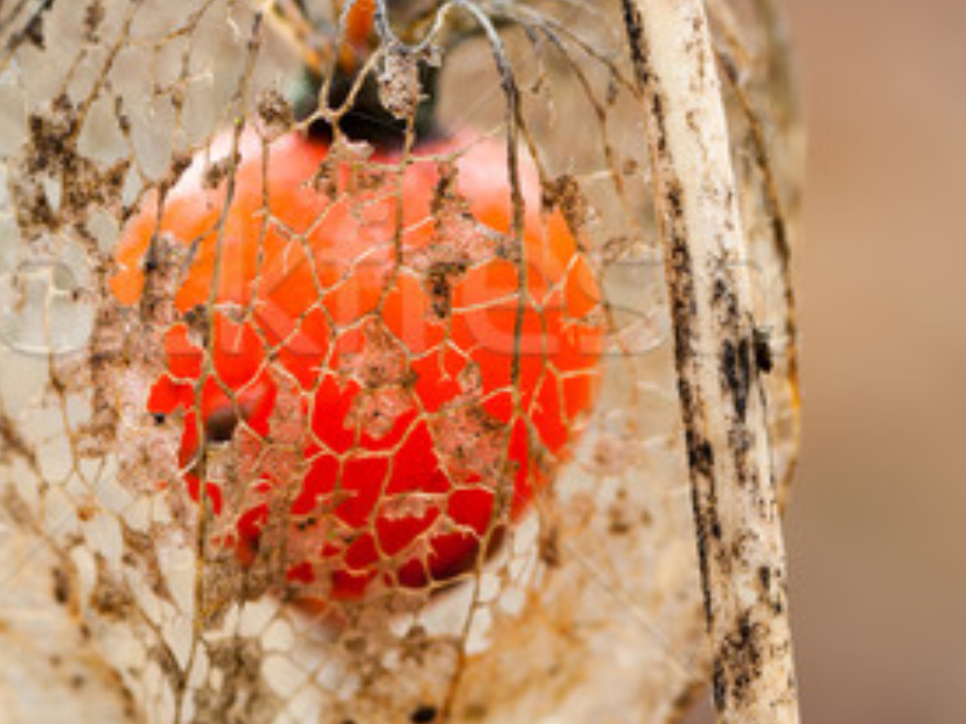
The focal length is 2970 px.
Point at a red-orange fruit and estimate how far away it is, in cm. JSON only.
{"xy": [362, 351], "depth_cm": 9.7}
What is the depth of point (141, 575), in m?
0.100
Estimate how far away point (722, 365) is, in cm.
8.6
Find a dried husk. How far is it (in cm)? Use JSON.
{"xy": [75, 459], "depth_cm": 10.0}
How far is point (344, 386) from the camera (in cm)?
9.7
